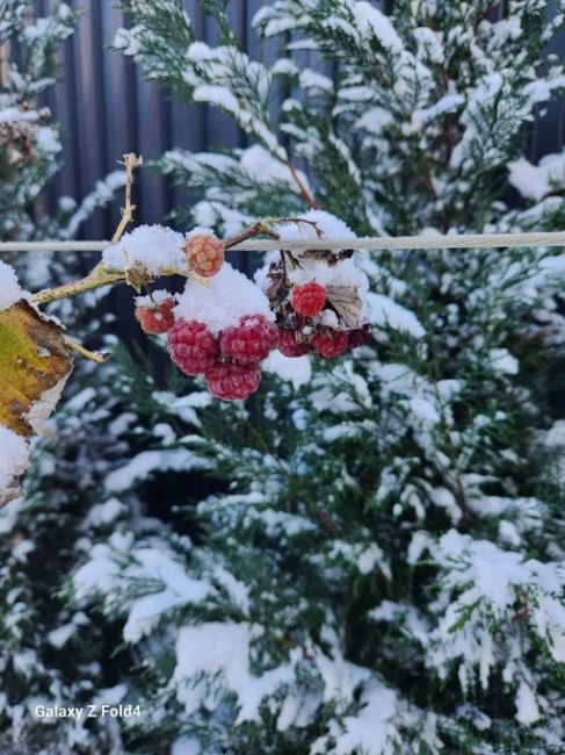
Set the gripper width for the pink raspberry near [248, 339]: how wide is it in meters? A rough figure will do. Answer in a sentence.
Width-wise, the pink raspberry near [248, 339] comes in at 0.02m.
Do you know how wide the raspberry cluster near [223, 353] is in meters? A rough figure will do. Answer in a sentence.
The raspberry cluster near [223, 353] is approximately 0.03m in width.
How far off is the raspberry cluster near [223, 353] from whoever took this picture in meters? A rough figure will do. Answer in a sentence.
The raspberry cluster near [223, 353] has a depth from the camera of 0.37m.
